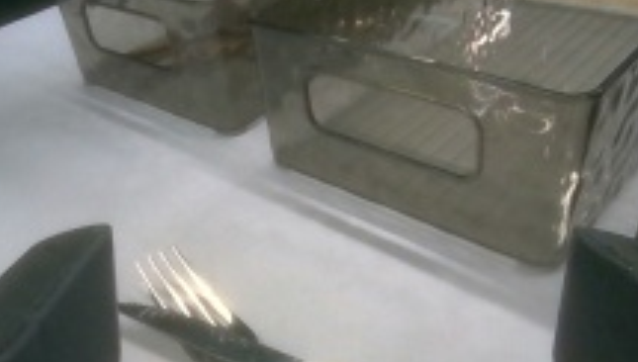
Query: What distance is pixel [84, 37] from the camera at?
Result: In this image, the depth of pixel [84, 37] is roughly 0.403 m.
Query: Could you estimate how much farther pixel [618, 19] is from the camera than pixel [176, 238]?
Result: The difference in camera distance, pixel [618, 19] minus pixel [176, 238], is 0.145 m.
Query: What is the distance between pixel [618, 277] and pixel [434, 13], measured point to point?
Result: The distance separating pixel [618, 277] and pixel [434, 13] is roughly 0.362 m.
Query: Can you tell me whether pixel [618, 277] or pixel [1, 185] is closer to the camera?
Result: The nearer to the camera, of pixel [618, 277] and pixel [1, 185], is pixel [618, 277].
